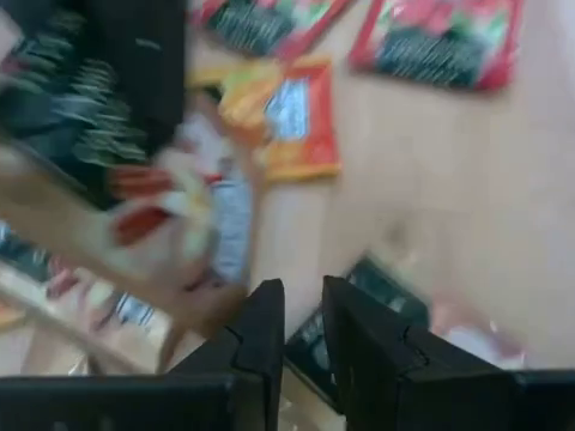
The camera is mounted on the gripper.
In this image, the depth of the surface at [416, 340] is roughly 6.9 cm.
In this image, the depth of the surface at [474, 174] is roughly 14.4 cm.
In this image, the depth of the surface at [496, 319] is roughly 12.0 cm.
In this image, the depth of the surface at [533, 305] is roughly 12.1 cm.
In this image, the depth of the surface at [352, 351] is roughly 8.0 cm.
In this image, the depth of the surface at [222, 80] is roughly 17.2 cm.
